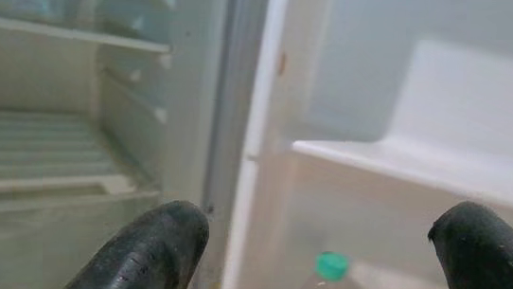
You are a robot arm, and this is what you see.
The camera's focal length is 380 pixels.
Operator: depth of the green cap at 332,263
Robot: 13.5 in
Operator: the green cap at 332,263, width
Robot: 1.1 in
